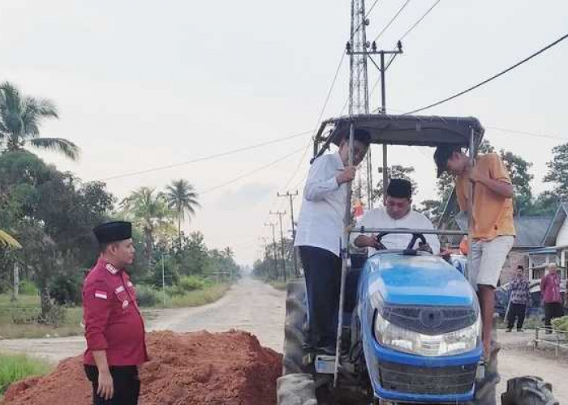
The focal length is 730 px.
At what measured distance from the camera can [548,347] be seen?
14727 millimetres

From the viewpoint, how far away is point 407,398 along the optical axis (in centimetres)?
390

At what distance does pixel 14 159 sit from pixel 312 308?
25345 mm

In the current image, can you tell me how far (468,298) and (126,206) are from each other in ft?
194

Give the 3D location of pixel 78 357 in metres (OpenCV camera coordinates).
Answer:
(-2.33, 1.76, 8.23)

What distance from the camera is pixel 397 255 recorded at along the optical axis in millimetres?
4789

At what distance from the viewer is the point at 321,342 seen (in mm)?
5152

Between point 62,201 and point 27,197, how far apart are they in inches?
50.0

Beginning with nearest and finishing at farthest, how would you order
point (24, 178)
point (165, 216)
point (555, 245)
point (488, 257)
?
point (488, 257) → point (24, 178) → point (555, 245) → point (165, 216)

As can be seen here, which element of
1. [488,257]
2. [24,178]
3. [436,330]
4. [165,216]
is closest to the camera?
[436,330]

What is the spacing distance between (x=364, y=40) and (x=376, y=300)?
26.8 m

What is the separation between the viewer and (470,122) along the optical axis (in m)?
5.23

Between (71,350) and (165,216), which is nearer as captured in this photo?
(71,350)

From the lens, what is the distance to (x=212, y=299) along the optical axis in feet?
157

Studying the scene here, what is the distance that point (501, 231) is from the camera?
16.7 feet

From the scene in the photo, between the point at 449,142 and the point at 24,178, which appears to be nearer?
the point at 449,142

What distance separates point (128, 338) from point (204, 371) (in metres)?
2.21

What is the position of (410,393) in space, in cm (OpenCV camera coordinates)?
(68, 102, 389)

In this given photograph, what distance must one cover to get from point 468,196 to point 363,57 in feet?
83.8

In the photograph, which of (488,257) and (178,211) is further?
(178,211)

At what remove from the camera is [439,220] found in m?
5.98

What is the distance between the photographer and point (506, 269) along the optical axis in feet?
120

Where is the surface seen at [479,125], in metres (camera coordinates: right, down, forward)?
(1.40, -0.55, 5.23)
